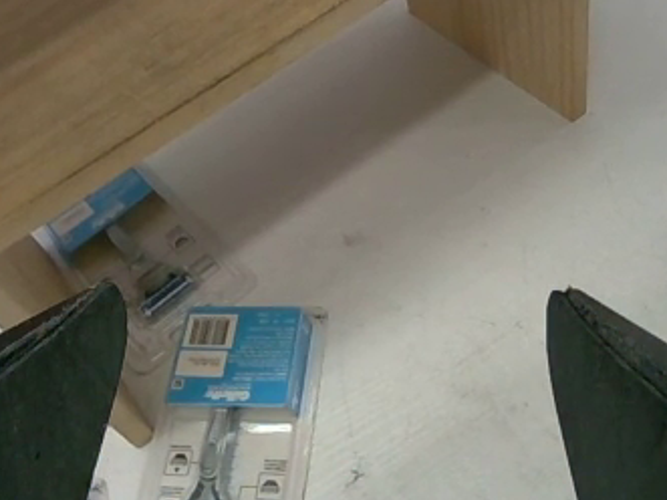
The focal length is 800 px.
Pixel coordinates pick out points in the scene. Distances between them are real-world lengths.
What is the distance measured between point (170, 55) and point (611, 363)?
0.327 m

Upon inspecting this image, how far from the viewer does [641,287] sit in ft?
1.639

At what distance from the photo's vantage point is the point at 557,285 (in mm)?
514

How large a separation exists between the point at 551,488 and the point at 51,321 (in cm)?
38.1

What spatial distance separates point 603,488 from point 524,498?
0.350m

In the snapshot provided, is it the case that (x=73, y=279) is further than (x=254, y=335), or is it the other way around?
(x=73, y=279)

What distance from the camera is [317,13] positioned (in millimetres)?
387

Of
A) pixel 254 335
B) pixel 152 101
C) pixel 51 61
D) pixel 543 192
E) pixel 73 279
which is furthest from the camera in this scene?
pixel 73 279

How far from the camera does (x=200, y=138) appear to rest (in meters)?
0.667

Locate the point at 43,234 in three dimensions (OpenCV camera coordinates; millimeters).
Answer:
(-225, -12, 622)

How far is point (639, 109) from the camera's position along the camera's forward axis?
0.581m

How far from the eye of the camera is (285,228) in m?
0.593

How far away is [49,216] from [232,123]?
320mm

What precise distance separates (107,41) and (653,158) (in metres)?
0.376

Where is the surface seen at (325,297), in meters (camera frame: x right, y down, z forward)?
(-0.005, 0.032, 0.551)

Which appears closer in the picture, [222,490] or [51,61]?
[51,61]

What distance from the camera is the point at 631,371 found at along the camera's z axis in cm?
10.3

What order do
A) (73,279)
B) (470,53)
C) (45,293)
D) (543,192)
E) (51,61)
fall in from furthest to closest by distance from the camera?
(470,53)
(73,279)
(543,192)
(45,293)
(51,61)

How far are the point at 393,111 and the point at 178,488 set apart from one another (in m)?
0.326

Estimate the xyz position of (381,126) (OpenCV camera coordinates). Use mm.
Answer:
(39, -99, 628)

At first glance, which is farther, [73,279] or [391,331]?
[73,279]

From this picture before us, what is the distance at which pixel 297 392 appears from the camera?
1.643 ft

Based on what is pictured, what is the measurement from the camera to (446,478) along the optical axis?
0.461 m
